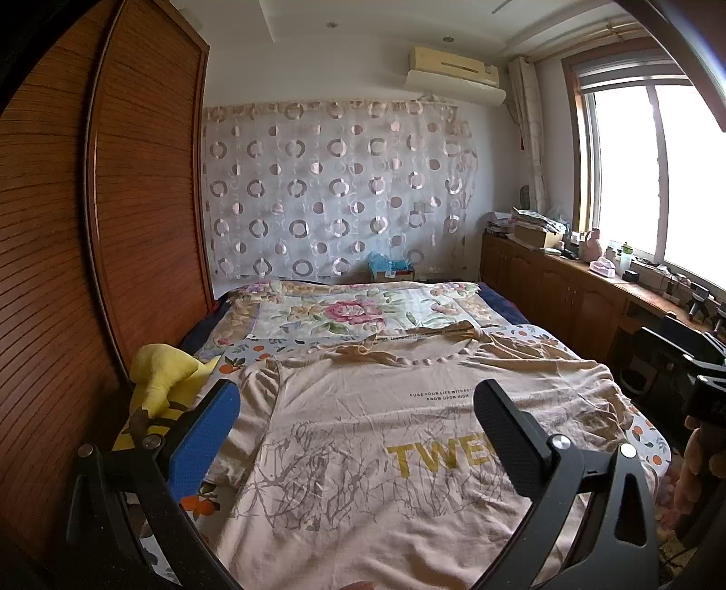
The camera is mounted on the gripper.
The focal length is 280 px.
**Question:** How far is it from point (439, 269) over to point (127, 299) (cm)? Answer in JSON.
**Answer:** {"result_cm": 212.1}

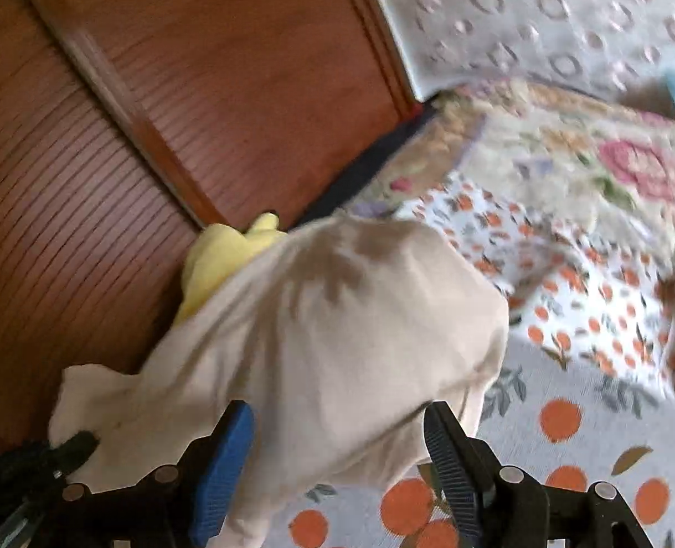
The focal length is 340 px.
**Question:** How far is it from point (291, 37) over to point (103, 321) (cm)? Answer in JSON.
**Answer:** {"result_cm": 62.7}

